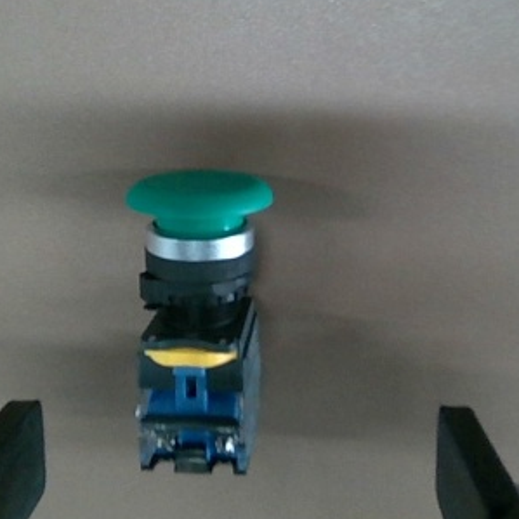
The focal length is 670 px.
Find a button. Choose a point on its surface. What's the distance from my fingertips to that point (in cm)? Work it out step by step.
Where the fingertips would meet: at (246, 422), depth ≈ 16.4 cm
Button: at (197, 315), depth ≈ 17.8 cm
Ahead = object depth − fingertip depth = 17.8 − 16.4 = 1.4 cm
Right of the fingertips ≈ -1.4 cm
Down from the fingertips ≈ -2.3 cm
Straight-line distance = √(ahead² + right² + down²) = √(1.4² + (-1.4)² + (-2.3)²) = 3.0 cm
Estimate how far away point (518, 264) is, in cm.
20.3
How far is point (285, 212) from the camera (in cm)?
20.2
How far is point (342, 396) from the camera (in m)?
0.213
